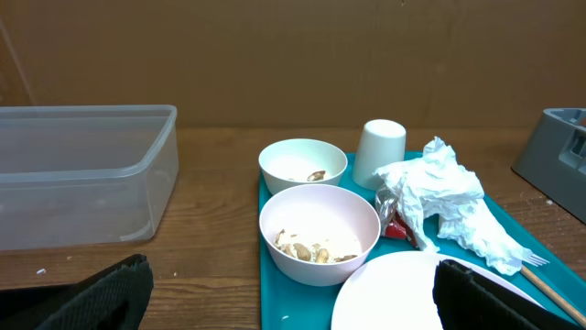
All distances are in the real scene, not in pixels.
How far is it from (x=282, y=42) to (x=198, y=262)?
1.329 ft

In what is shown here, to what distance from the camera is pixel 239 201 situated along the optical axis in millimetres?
396

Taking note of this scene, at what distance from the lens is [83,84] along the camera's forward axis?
553 millimetres

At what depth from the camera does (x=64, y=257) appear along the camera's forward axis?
306 millimetres

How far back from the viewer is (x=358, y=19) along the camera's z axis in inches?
20.69

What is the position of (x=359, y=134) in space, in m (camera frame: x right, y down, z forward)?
(0.131, -0.063, 0.595)

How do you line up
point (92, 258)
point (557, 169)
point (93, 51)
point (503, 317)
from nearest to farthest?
point (503, 317) < point (92, 258) < point (557, 169) < point (93, 51)

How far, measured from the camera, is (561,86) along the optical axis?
61.9cm

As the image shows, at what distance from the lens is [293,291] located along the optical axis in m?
0.275

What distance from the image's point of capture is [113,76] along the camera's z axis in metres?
0.550

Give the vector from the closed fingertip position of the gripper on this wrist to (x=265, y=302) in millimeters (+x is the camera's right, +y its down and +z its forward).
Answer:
(-23, 83, 158)

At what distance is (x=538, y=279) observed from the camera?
0.933 ft

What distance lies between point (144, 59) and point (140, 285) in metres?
0.552

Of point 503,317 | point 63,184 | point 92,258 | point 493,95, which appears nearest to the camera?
point 503,317

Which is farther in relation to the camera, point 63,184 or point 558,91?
point 558,91

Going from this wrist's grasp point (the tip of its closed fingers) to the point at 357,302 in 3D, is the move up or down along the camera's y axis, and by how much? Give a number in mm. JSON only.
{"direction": "down", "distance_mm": 83}

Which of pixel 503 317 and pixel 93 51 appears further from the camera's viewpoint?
pixel 93 51

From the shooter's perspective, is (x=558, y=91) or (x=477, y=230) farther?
(x=558, y=91)

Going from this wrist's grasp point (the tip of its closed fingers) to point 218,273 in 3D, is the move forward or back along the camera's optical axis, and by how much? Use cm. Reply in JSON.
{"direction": "forward", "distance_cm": 19.9}

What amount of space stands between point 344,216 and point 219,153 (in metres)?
0.267

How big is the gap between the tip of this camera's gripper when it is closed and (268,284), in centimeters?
19.6

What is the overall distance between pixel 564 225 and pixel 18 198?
601 millimetres

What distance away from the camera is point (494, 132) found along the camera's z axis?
62.2cm

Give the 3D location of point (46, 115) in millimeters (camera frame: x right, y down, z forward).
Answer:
(-335, -69, 399)

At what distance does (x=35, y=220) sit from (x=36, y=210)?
1.5cm

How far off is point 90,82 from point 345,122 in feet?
1.645

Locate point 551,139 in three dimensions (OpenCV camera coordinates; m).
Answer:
(0.373, -0.038, 0.426)
